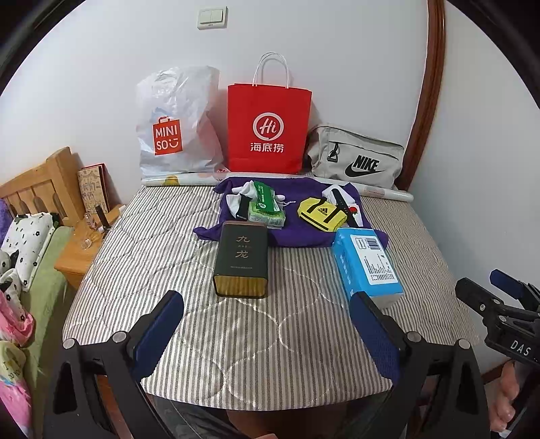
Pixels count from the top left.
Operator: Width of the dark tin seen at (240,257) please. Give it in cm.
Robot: Something like 7.8 cm.
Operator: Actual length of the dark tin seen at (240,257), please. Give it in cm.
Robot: Best guess, 13.1 cm.
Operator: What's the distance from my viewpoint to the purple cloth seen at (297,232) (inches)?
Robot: 15.7 in, roughly.
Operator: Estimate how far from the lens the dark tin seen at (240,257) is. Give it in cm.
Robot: 30.7 cm or so.
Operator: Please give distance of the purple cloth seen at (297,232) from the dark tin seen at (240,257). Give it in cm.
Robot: Best guess: 14.0 cm.
